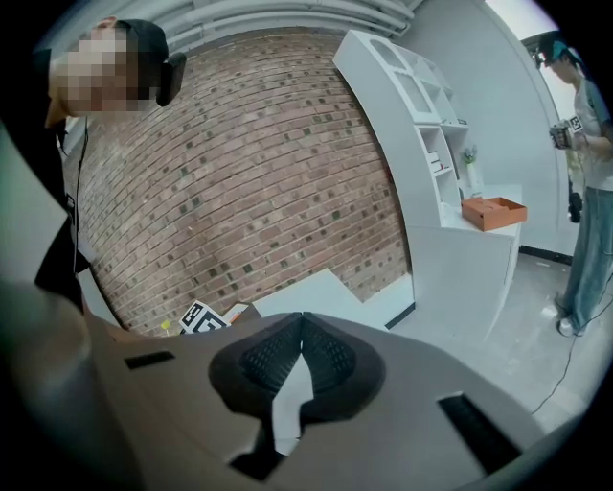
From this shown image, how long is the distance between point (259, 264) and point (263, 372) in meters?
0.682

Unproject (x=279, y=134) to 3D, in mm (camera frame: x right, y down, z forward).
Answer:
(-127, -546, 630)

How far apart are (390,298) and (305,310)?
794 millimetres

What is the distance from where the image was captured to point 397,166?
0.663 metres

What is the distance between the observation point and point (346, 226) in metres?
0.786

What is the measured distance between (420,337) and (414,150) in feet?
4.189

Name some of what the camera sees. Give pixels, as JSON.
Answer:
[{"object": "standing person", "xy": [588, 172]}]

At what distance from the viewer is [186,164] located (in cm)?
55.0

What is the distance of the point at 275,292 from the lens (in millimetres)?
716

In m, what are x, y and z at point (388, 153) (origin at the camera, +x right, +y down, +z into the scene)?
(0.471, -0.497, 0.671)

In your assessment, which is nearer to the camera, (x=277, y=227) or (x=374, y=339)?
(x=374, y=339)

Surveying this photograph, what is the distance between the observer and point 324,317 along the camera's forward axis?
0.095m

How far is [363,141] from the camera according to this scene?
729 millimetres

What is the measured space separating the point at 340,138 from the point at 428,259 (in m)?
0.875

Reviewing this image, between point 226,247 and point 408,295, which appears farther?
point 408,295

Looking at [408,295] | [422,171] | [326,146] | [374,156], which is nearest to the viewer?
[422,171]

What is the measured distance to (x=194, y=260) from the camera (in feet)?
2.087

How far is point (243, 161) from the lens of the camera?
61.7cm
